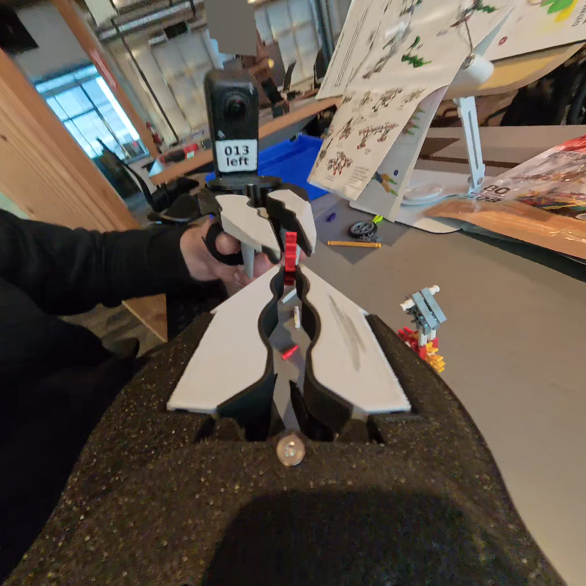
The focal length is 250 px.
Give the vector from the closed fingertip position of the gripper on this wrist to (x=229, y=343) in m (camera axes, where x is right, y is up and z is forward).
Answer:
(-0.022, -0.032, -0.071)

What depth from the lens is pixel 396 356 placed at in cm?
7.8

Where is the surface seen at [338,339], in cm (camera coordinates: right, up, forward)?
(1.5, -1.6, 8.4)

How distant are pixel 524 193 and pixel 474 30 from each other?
0.685ft

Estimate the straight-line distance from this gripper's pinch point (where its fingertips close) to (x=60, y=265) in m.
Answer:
0.35

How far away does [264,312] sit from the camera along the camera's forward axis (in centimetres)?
9.6

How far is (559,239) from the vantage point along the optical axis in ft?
0.80

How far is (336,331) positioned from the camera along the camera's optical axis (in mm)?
88

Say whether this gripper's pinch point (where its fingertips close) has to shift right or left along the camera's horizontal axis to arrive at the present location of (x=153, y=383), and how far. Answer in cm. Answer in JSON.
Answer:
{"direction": "left", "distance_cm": 3.9}

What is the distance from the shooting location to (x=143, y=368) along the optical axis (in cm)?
7.3

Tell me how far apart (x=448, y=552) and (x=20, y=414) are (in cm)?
29.2

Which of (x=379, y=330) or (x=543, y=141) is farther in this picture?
(x=543, y=141)

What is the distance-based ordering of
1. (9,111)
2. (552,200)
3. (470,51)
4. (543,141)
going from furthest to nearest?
1. (9,111)
2. (543,141)
3. (552,200)
4. (470,51)

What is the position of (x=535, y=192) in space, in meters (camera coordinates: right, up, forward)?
(0.328, 0.136, 0.332)

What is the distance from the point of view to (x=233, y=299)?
103 millimetres

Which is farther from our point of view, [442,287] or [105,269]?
[105,269]

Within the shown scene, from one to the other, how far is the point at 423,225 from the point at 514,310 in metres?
0.18

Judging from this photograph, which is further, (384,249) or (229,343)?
(384,249)

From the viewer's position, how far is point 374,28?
37.6 centimetres

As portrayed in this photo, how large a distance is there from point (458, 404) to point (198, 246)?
305mm

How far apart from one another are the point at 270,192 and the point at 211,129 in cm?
7.6

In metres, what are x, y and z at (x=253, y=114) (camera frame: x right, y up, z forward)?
(-0.035, 0.158, 0.218)

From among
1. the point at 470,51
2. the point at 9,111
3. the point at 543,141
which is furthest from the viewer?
the point at 9,111

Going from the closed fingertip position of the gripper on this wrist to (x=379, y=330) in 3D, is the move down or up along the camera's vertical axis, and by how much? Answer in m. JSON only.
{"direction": "down", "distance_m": 0.028}

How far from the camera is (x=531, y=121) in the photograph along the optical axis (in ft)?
5.02

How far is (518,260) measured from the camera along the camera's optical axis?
0.879ft

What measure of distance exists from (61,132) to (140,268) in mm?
672
